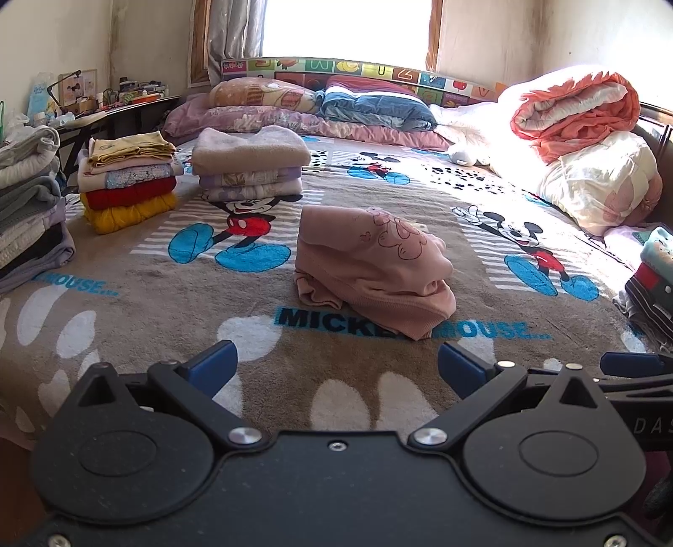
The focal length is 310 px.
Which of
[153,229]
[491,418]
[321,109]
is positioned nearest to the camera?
[491,418]

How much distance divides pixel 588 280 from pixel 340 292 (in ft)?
1.711

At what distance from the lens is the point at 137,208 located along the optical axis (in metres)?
0.520

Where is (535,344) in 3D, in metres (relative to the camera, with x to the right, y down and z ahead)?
(0.259, 0.097, 0.345)

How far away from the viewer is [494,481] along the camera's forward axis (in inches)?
1.68

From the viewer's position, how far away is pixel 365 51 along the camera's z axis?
1.549 meters

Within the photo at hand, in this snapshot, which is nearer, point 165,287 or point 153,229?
point 165,287

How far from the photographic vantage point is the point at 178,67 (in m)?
1.539

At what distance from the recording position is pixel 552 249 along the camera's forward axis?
0.586m

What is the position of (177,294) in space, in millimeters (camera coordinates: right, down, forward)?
(-207, 30, 366)

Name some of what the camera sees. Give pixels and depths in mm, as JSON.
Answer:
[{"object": "brown Mickey Mouse blanket", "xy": [168, 303], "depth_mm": 349}]

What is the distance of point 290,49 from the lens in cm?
153.2

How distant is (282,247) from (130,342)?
0.269 metres

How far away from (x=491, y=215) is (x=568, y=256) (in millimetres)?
222

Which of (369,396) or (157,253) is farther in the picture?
(157,253)

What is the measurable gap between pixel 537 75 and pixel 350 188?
1859mm

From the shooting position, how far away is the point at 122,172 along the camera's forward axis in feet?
1.483

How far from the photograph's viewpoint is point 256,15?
132.9cm
